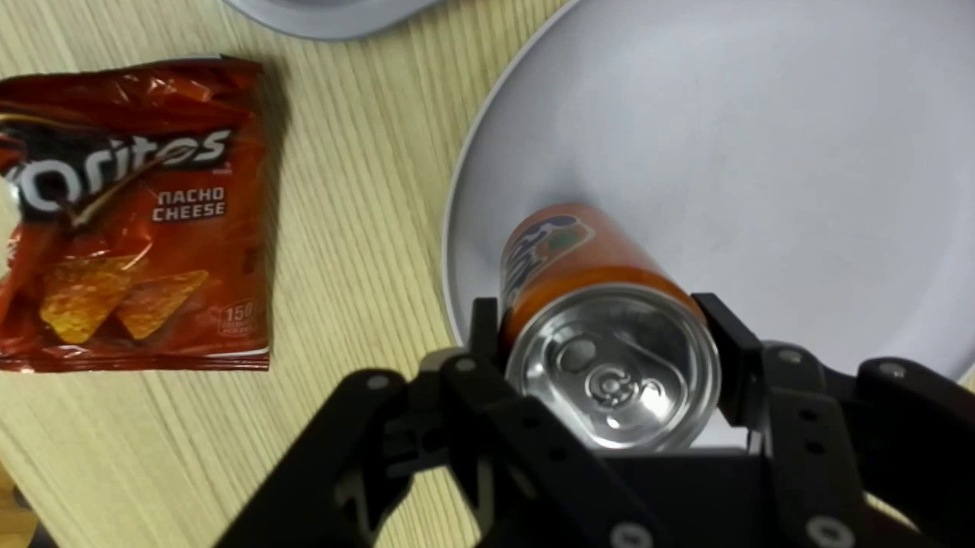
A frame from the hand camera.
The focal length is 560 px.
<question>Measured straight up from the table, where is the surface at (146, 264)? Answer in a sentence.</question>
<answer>It's 0.04 m up.</answer>
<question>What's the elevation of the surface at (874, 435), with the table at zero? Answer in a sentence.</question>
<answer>Its height is 0.15 m.</answer>
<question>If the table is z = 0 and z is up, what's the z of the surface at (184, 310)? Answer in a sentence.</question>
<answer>Its height is 0.03 m.</answer>
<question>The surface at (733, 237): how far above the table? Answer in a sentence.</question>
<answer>Its height is 0.00 m.</answer>
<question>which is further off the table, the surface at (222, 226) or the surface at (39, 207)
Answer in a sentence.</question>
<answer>The surface at (39, 207) is higher.</answer>
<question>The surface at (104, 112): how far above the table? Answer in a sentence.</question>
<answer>It's 0.05 m up.</answer>
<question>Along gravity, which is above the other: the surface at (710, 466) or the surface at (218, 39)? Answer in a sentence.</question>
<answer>It's the surface at (710, 466).</answer>
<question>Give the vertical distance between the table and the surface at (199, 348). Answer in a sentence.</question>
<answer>It's 0.02 m up.</answer>
